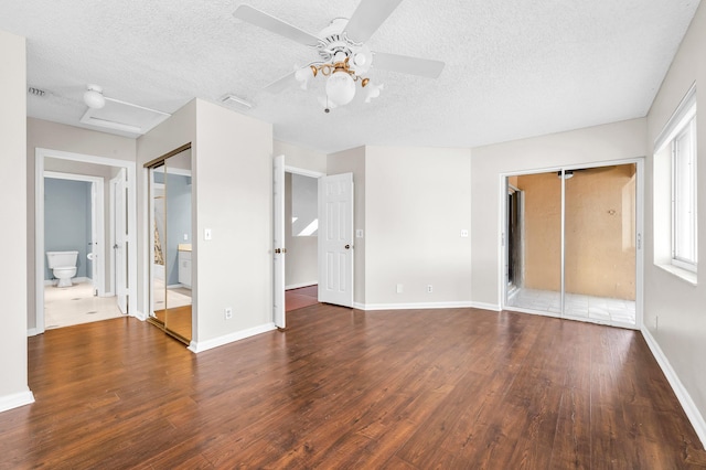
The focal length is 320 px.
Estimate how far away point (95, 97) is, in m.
2.81
